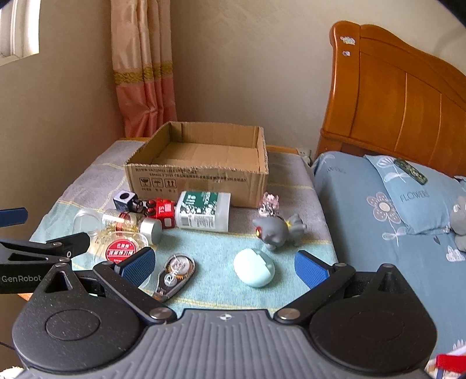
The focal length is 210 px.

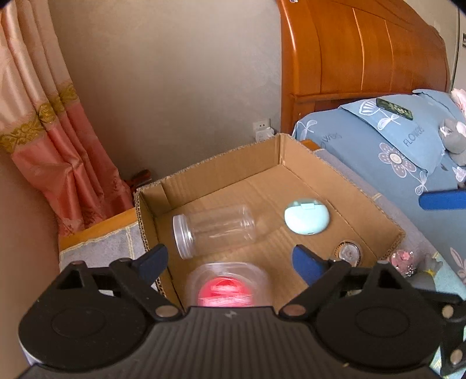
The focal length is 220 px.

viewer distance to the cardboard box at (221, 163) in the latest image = 32 cm.
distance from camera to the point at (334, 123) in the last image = 69 cm.
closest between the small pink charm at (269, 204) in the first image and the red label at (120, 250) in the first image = The red label.
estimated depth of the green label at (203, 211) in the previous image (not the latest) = 33 cm.
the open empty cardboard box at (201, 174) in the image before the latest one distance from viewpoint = 36 cm.
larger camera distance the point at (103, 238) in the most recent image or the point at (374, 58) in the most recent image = The point at (374, 58) in the most recent image.
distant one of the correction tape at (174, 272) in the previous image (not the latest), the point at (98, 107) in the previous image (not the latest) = The point at (98, 107) in the previous image (not the latest).
